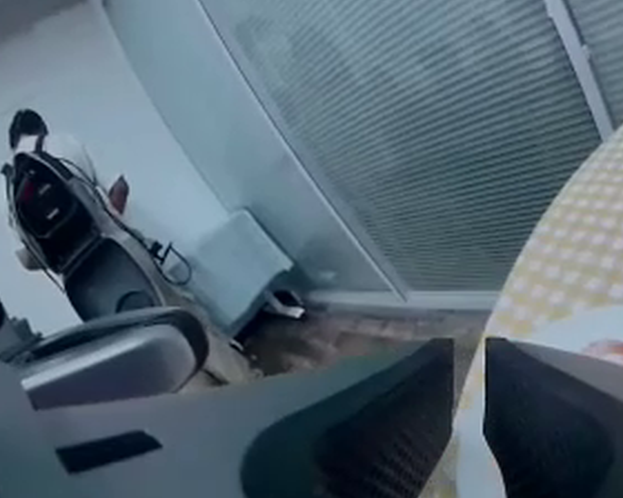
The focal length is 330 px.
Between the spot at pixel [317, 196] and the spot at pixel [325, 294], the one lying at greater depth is the spot at pixel [325, 294].
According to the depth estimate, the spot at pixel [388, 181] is 3.6 ft from the camera.
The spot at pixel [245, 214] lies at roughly 6.7 ft from the camera.
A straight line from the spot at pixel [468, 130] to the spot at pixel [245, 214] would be 4.9 ft long.
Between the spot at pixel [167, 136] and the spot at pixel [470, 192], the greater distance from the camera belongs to the spot at pixel [167, 136].
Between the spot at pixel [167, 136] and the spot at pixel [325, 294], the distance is 4.5 ft.
